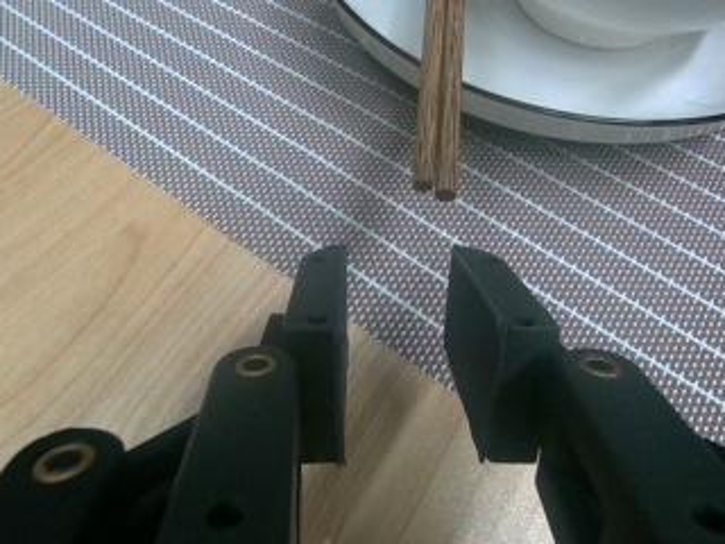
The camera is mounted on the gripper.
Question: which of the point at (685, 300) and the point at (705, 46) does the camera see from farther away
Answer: the point at (705, 46)

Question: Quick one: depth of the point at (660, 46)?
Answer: 172 mm

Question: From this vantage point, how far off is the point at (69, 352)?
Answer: 124 mm

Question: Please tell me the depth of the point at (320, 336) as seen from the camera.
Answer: 74 mm

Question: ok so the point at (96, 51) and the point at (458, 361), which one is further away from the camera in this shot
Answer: the point at (96, 51)

